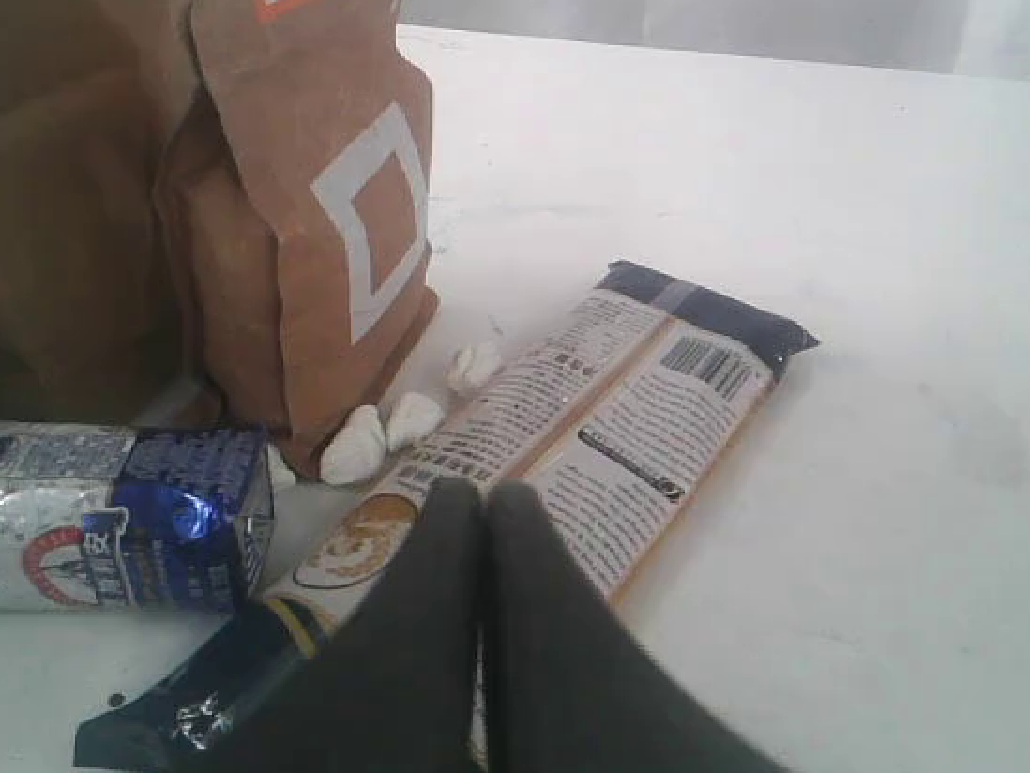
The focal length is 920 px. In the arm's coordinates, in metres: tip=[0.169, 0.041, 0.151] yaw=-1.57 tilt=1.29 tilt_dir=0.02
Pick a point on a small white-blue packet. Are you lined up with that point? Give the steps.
Small white-blue packet: pixel (66, 522)
Spot straight below the gripper: below the image
Gap right in the image ≈ -0.124 m
Gap up in the image ≈ 0.103 m
Image right, in the arm's axes = (cos(yaw), sin(yaw)) = (cos(-1.57), sin(-1.57)) = (0.001, -1.000)
Image up, in the arm's axes = (-sin(yaw), cos(yaw)) = (1.000, 0.001)
Move = gap right · image right + gap up · image up = -0.124 · (0.001, -1.000) + 0.103 · (1.000, 0.001) = (0.103, 0.124) m
Goal = tip + move = (0.169, 0.041) + (0.103, 0.124) = (0.272, 0.165) m
Distance to move = √(0.103² + 0.124²) = 0.161 m
Lined up (within 0.02 m)? 0.161 ≥ 0.02, so no
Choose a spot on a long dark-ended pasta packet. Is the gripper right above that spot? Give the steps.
Long dark-ended pasta packet: pixel (638, 389)
Spot straight below the gripper: below the image
Gap right in the image ≈ 0.057 m
Gap up in the image ≈ 0.194 m
Image right, in the arm's axes = (cos(yaw), sin(yaw)) = (cos(-1.57), sin(-1.57)) = (0.001, -1.000)
Image up, in the arm's axes = (-sin(yaw), cos(yaw)) = (1.000, 0.001)
Move = gap right · image right + gap up · image up = 0.057 · (0.001, -1.000) + 0.194 · (1.000, 0.001) = (0.194, -0.057) m
Goal = tip + move = (0.169, 0.041) + (0.194, -0.057) = (0.363, -0.016) m
Distance to move = √(0.194² + (-0.057)²) = 0.202 m
Lined up (within 0.02 m)? 0.202 ≥ 0.02, so no
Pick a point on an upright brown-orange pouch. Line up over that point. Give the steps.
Upright brown-orange pouch: pixel (310, 175)
Spot straight below the gripper: below the image
Gap right in the image ≈ -0.056 m
Gap up in the image ≈ 0.187 m
Image right, in the arm's axes = (cos(yaw), sin(yaw)) = (cos(-1.57), sin(-1.57)) = (0.001, -1.000)
Image up, in the arm's axes = (-sin(yaw), cos(yaw)) = (1.000, 0.001)
Move = gap right · image right + gap up · image up = -0.056 · (0.001, -1.000) + 0.187 · (1.000, 0.001) = (0.187, 0.056) m
Goal = tip + move = (0.169, 0.041) + (0.187, 0.056) = (0.356, 0.097) m
Distance to move = √(0.187² + 0.056²) = 0.195 m
Lined up before the move (within 0.02 m)? 0.195 ≥ 0.02, so no
